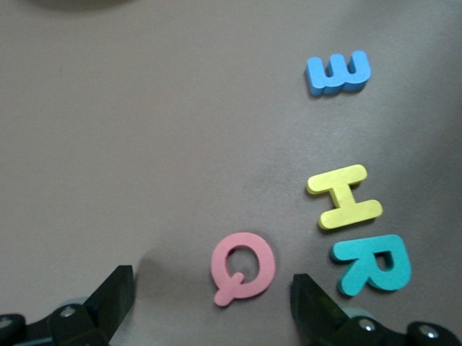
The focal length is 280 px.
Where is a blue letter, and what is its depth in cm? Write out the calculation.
Location: (363, 272)
Endpoints: (347, 268), (409, 260)
Span in the image = sqrt((409 - 347)^2 + (268 - 260)^2) = 63 px
Real span: about 2.9 cm
Depth = focal length * real span / span in the image = 280 * 2.9 / 63 = 12.9 cm
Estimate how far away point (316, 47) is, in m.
0.186
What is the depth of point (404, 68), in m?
0.173
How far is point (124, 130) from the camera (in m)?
0.184
